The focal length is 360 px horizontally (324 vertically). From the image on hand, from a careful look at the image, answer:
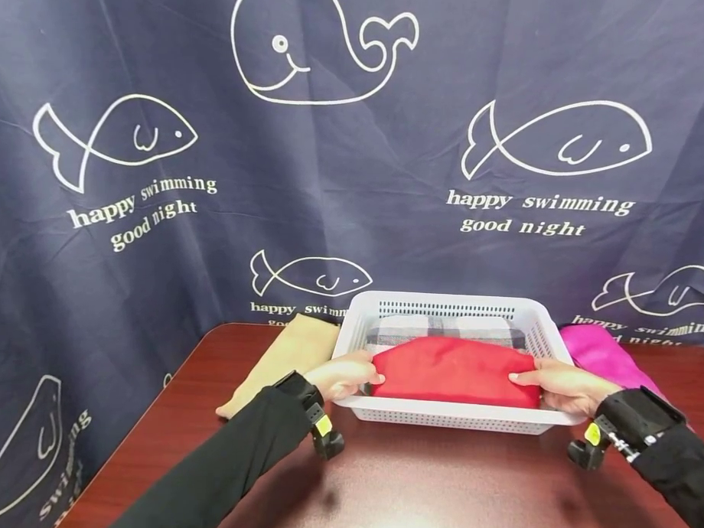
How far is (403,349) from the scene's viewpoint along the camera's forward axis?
20.80 inches

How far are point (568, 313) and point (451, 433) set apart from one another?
0.337 metres

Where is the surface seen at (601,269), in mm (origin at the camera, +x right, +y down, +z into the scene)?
(420, 10, 565)

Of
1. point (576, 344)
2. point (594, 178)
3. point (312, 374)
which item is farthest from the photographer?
point (576, 344)

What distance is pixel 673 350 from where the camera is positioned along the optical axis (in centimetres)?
63.5

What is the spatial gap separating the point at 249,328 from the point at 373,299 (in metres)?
0.321

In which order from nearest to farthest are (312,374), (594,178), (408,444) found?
(312,374), (594,178), (408,444)

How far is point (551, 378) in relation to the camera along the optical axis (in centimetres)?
42.3

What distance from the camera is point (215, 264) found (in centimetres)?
71.8

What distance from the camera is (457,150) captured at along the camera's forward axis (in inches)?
18.70

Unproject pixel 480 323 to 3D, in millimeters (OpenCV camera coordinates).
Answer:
(224, 115, 605)

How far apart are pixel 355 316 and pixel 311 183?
263 millimetres

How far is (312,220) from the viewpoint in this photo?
599 millimetres

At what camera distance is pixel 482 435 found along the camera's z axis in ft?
1.734

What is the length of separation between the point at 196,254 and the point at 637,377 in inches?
31.17

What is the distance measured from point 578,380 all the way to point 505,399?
107 millimetres

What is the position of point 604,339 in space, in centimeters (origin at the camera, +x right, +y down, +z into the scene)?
(45.1, 15.0, 60.0)

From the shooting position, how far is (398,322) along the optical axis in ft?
2.044

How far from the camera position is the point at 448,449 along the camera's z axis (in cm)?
51.0

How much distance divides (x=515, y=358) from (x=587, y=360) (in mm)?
176

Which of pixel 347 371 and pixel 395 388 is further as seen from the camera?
pixel 395 388

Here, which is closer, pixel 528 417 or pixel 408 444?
pixel 528 417

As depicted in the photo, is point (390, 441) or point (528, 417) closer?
point (528, 417)
